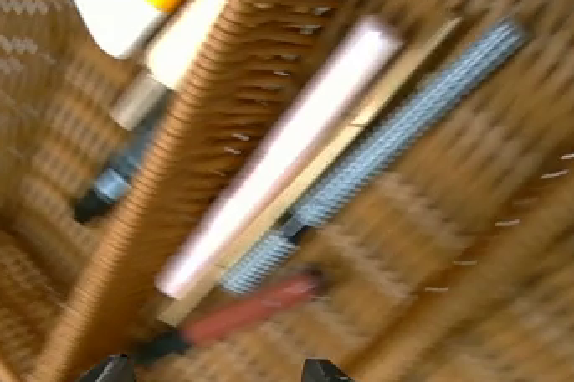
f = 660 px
Prompt: Placing a thin print of this photo face down on a lightbox and looking down through the paper, which side would the wicker tray near 543,295 appear on: left or right?
Response: Left

Prompt: Pushed sideways the short way to the frame's border, which border does the wicker tray near 543,295 hit, left or right?
Response: Right

